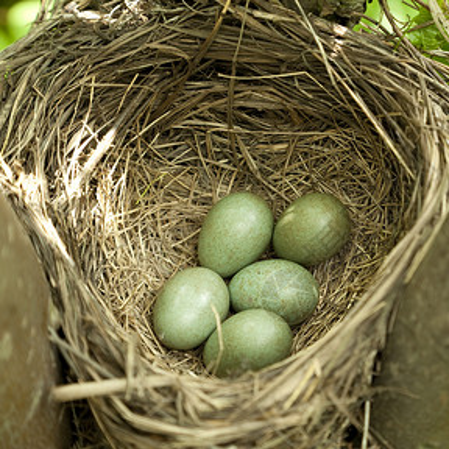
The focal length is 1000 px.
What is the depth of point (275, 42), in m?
0.314
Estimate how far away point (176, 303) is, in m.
0.308
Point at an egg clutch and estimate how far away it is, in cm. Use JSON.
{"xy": [250, 281], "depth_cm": 32.1}
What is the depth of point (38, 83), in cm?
30.0
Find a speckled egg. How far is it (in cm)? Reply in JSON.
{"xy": [248, 343], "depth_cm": 29.6}
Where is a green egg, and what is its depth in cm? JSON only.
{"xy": [276, 289], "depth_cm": 31.6}
